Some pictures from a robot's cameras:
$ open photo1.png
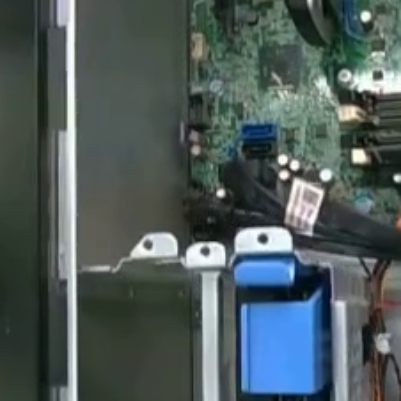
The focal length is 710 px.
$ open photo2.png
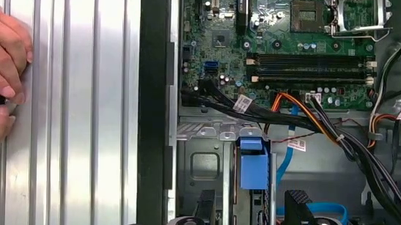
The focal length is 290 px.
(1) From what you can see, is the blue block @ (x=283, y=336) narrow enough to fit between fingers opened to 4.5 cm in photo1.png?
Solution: yep
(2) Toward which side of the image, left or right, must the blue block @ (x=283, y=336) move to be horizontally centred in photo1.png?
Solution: left
